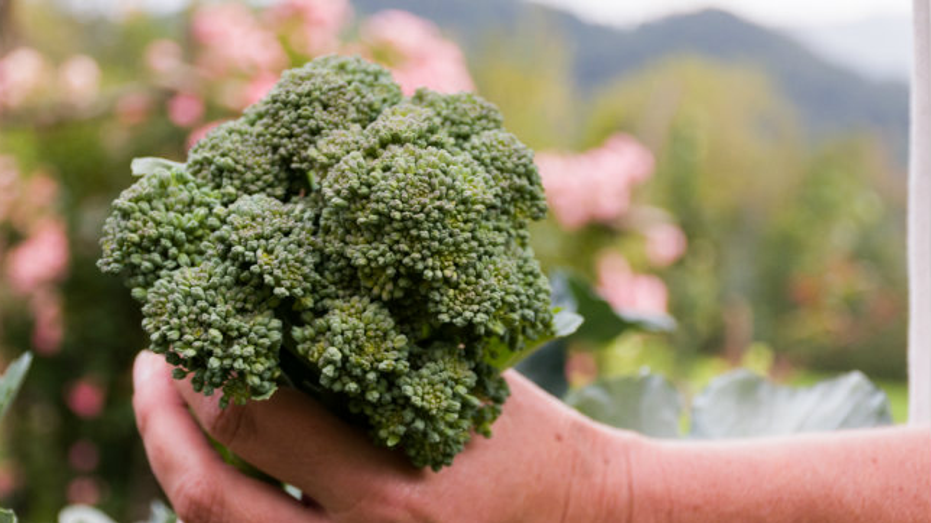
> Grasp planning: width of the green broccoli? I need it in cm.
14.0cm
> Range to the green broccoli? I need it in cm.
35.6cm
